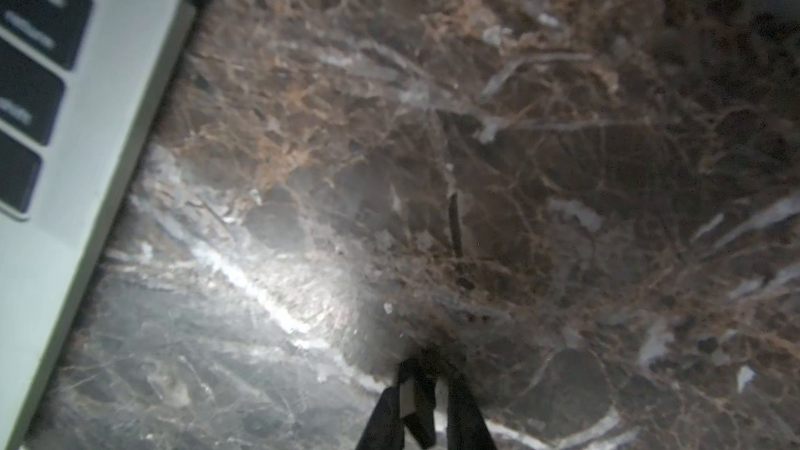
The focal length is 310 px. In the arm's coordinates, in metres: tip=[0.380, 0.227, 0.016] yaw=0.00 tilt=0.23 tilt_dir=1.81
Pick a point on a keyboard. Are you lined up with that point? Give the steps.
Keyboard: at (91, 7)
Where the gripper would land: (423, 398)
Error right in the picture ≈ -0.070 m
Error up in the picture ≈ 0.098 m
Picture right, in the arm's axes = (cos(yaw), sin(yaw)) = (cos(0.00), sin(0.00)) = (1.000, 0.000)
Picture up, in the arm's axes = (-sin(yaw), cos(yaw)) = (0.000, 1.000)
Move = error right × picture right + error up × picture up = -0.070 × (1.000, 0.000) + 0.098 × (0.000, 1.000) = (-0.070, 0.098) m
New position = tip + move = (0.380, 0.227) + (-0.070, 0.098) = (0.310, 0.325) m
Distance to move = √((-0.070)² + 0.098²) = 0.120 m
Lined up (within 0.02 m)? 0.120 ≥ 0.02, so no
